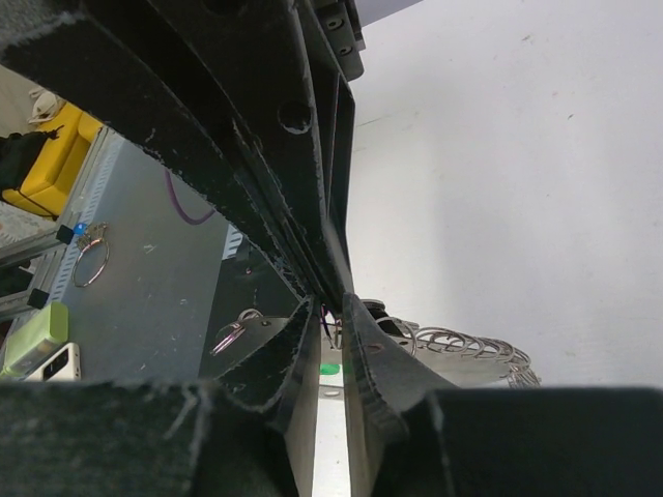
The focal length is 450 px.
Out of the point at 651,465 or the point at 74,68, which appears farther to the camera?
the point at 74,68

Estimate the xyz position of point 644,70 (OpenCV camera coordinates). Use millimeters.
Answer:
(286, -162, 403)

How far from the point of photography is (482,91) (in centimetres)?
48.8

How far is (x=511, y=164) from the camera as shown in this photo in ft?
1.391

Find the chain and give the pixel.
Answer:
(466, 343)

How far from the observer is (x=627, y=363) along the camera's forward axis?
0.300 metres

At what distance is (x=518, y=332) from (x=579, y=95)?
0.801ft

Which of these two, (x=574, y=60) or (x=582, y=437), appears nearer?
(x=582, y=437)

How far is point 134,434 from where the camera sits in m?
0.031

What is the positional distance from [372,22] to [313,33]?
61.0 centimetres

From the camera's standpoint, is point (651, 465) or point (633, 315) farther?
point (633, 315)

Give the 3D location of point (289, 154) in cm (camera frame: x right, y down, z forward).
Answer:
(-1.1, -2.4, 11.4)

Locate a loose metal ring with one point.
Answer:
[90, 258]

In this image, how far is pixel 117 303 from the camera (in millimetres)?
626

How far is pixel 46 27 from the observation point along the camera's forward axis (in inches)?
2.98

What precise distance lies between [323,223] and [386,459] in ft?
0.288

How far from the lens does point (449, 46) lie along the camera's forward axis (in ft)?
1.807

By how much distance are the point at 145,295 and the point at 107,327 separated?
0.240 ft

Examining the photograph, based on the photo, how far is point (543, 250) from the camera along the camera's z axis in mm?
368
